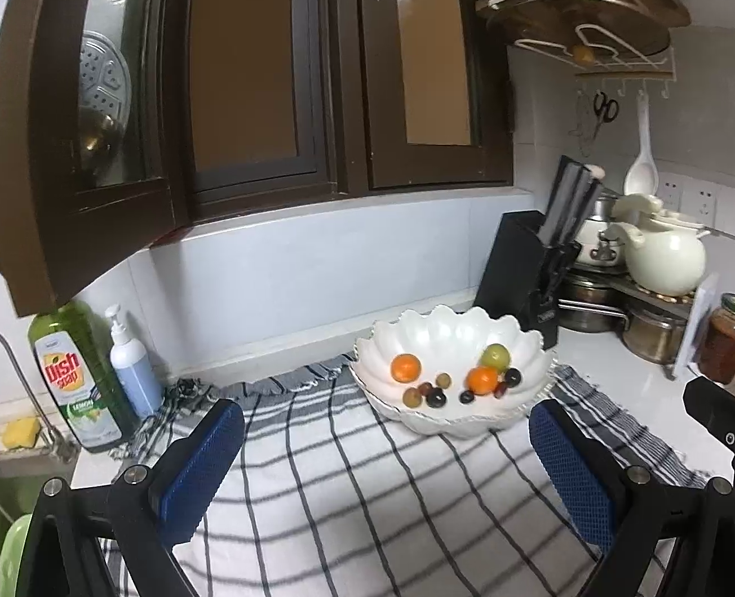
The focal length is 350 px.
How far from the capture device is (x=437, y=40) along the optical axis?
0.557 metres

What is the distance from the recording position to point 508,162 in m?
0.696

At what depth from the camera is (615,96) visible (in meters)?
0.449

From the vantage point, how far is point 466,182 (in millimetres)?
672

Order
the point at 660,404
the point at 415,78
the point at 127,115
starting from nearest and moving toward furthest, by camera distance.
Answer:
the point at 127,115 → the point at 660,404 → the point at 415,78

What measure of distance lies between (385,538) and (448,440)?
15.5cm

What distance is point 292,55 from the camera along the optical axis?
0.527 meters

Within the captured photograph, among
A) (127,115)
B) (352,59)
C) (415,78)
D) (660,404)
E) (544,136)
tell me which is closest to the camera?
(127,115)

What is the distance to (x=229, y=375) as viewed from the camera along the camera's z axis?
20.53 inches

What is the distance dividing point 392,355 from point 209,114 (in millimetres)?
535

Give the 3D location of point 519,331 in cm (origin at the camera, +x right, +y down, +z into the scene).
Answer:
(23.9, 5.2, 50.6)

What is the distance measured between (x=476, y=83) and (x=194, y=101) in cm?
56.5

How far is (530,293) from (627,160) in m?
0.349

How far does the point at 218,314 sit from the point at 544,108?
29.72 inches

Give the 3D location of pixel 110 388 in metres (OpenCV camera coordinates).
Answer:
(-0.365, 0.125, 0.379)

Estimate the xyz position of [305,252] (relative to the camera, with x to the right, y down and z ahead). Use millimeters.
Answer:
(-95, -71, 526)

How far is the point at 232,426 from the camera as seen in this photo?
10.3 cm

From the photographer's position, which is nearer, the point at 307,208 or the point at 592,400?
the point at 592,400

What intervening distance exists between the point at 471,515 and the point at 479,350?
11.64 inches

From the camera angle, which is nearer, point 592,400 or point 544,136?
point 592,400

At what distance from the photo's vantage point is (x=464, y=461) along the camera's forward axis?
0.358m

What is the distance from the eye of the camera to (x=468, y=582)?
21.9 centimetres

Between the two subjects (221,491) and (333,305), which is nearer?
(221,491)
